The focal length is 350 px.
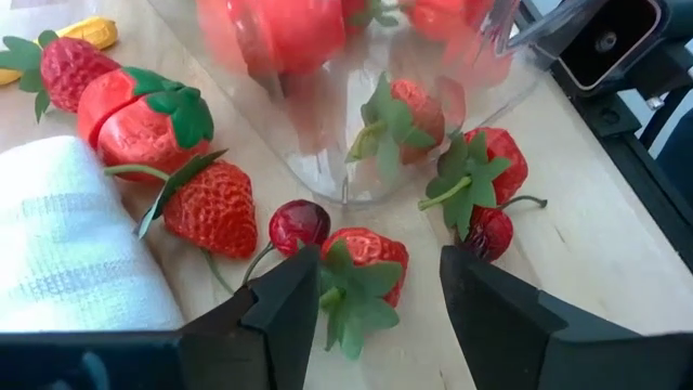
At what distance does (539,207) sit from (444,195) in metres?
0.052

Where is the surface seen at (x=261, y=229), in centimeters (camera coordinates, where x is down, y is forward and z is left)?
(1.2, 14.2, 3.6)

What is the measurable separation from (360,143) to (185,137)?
0.065 metres

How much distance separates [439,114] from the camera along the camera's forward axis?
13.6 centimetres

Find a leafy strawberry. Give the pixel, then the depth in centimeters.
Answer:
[366,260], 11.1 centimeters

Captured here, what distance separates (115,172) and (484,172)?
13.1 cm

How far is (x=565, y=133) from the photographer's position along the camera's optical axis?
171 millimetres

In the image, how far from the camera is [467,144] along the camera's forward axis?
135 mm

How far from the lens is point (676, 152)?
16.5cm

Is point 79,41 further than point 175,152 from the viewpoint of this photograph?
Yes

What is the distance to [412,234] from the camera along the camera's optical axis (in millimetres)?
145

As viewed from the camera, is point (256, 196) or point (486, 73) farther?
point (486, 73)

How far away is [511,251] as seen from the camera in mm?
144

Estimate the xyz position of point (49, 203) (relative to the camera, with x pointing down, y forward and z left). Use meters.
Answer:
(0.001, 0.106, 0.092)

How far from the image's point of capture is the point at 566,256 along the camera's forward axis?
144 mm

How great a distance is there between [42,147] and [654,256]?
236 mm

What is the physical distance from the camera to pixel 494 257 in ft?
0.426

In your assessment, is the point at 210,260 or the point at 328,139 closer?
the point at 210,260
